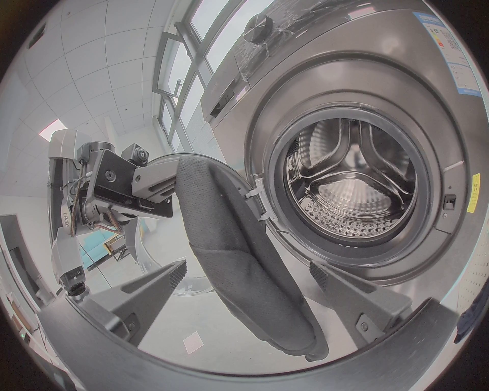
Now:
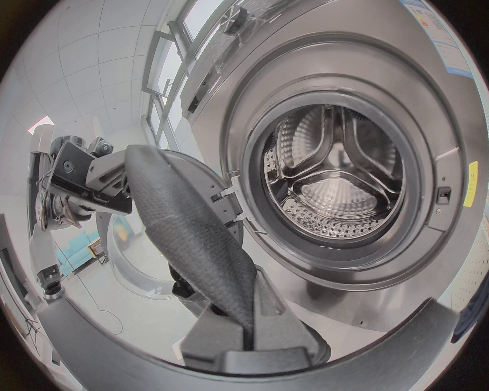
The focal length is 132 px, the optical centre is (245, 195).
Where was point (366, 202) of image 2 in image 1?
[381, 202]
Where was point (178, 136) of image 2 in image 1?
[190, 134]
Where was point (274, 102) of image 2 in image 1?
[301, 113]
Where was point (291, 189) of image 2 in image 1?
[308, 188]
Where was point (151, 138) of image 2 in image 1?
[164, 137]
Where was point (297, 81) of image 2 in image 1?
[323, 95]
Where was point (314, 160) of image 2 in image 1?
[331, 161]
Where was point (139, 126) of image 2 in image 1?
[152, 126]
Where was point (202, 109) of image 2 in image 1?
[225, 114]
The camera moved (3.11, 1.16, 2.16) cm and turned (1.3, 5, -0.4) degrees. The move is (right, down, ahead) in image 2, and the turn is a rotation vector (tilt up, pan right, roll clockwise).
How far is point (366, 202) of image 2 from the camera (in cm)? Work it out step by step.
Match in image 1: (381, 202)
Lens distortion: too large to triangulate
Estimated depth ≈ 35.4 cm
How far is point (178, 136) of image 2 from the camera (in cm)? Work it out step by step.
Match in image 1: (190, 134)
Lens distortion: too large to triangulate
Estimated depth ≈ 219.8 cm
